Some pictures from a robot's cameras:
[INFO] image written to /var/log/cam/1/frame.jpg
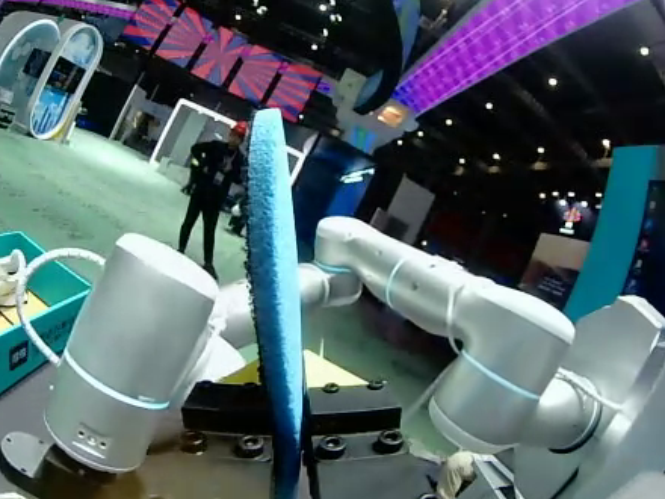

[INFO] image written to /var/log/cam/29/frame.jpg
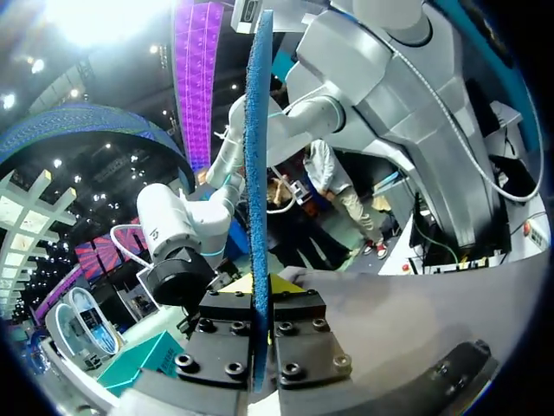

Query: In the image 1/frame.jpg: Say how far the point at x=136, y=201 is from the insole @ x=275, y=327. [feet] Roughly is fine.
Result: 17 ft
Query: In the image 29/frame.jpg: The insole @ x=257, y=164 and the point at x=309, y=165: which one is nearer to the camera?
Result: The insole @ x=257, y=164
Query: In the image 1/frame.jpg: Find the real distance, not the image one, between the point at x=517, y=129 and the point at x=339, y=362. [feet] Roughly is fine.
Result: 18 ft
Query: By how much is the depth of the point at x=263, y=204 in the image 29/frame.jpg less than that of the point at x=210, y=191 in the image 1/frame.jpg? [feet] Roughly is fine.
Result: 10 ft
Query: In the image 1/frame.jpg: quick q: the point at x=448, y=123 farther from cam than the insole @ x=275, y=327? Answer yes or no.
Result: Yes
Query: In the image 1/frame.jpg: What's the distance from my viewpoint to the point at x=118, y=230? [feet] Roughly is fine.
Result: 10 ft
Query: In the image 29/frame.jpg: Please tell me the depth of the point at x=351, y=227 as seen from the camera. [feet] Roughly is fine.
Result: 10 ft
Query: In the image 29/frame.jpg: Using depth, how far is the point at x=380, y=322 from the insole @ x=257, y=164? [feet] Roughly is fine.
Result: 1 ft
